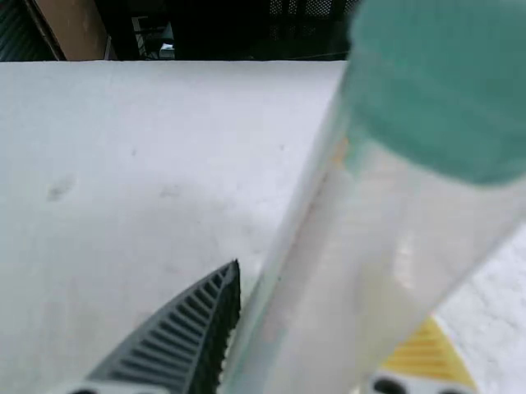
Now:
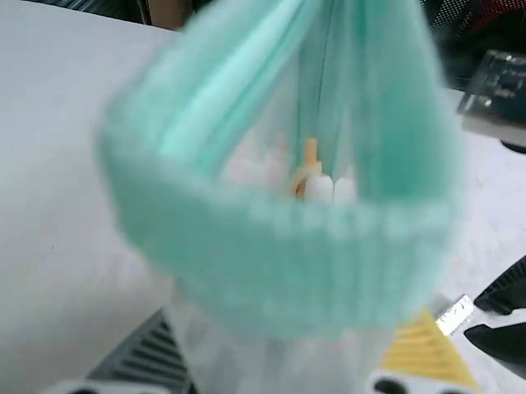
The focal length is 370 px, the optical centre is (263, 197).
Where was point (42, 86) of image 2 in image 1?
out of view
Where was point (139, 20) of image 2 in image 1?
[52, 57]
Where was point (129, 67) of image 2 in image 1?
[37, 109]
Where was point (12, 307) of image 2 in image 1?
out of view
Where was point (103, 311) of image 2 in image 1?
[53, 363]
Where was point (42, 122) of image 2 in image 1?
out of view
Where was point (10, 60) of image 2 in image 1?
out of view
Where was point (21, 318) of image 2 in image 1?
out of view
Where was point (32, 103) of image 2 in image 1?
out of view
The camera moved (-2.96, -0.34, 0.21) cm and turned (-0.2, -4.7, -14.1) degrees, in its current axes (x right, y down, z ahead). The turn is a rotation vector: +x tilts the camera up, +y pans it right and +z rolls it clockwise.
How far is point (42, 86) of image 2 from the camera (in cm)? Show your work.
In image 1: out of view, so can't triangulate
Estimated depth ≈ 36.7 cm
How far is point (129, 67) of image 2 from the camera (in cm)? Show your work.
In image 1: (37, 109)
Lens distortion: small
With the camera's turn undone = (37, 109) rotated by (0.2, 4.7, 14.1) degrees = (103, 65)
Disparity in x = 103 − 129 = -26 px
Pixels from centre = 103 − 263 = -160 px
Depth = (focal length × move right − pixels from centre × move ahead) / disparity = (370 × (-2.96) − (-160) × 0.21) / (-26) = (-1095.2 − (-33.6)) / (-26) = -1061.6 / (-26) = 40.8 cm
